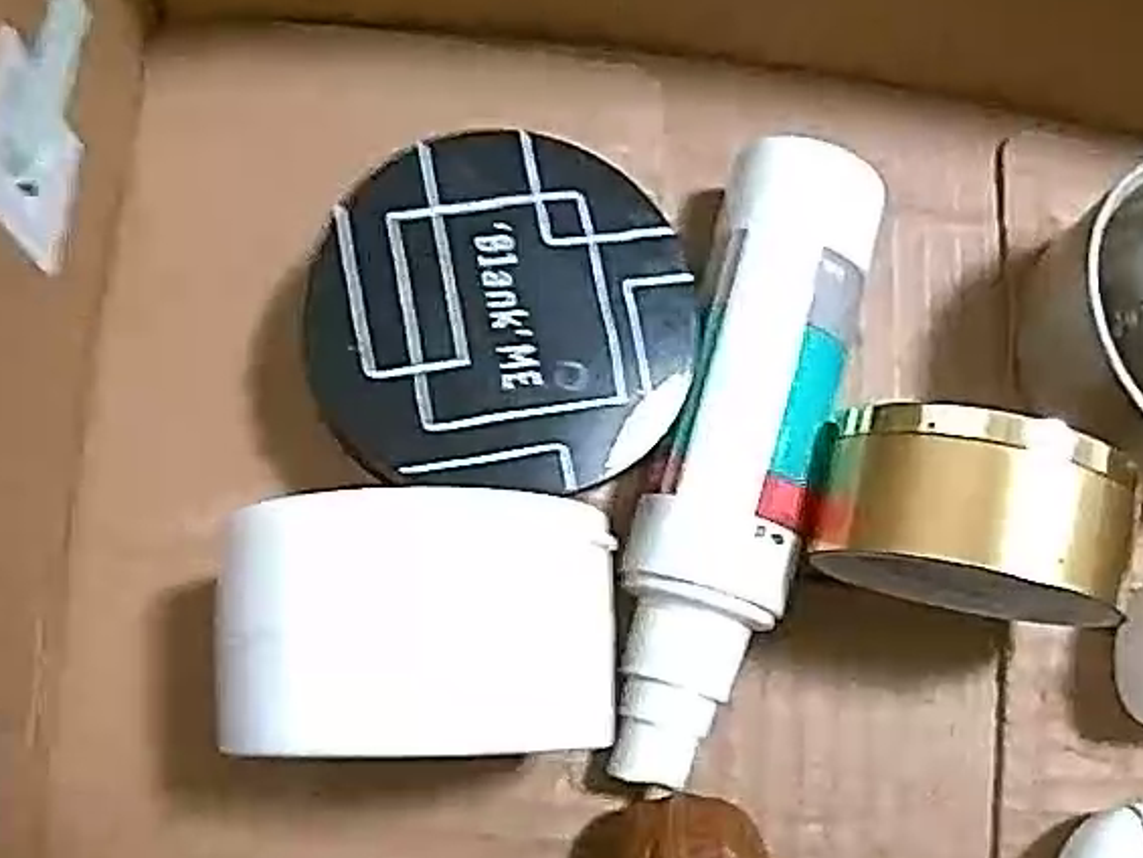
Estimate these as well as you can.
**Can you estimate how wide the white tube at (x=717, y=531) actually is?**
2.7 centimeters.

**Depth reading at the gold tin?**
20.6 centimeters.

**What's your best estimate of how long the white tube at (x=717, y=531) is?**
12.9 centimeters.

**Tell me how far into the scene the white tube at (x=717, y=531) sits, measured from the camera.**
22.2 centimeters.

